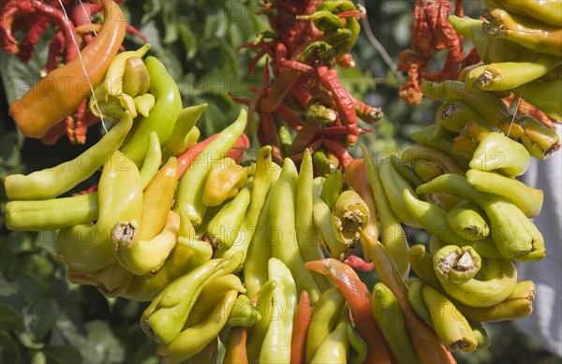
distance the curved pepper seen at (287, 229) to the red chili pepper seen at (202, 144) (cm) = 11.4
the red chili pepper seen at (202, 144) depth (cm) = 95.6
the curved pepper seen at (287, 229) depth (cm) = 92.3
camera depth of point (322, 191) (cm) = 93.3
